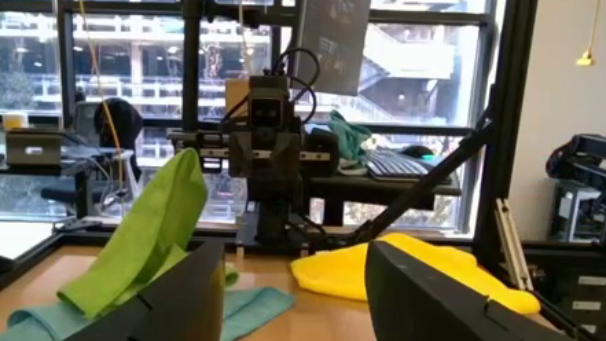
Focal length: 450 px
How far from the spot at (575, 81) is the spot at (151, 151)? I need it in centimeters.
About 275 cm
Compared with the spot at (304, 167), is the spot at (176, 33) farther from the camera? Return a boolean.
True
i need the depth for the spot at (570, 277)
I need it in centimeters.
About 77 cm
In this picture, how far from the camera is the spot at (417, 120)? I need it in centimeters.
About 335 cm
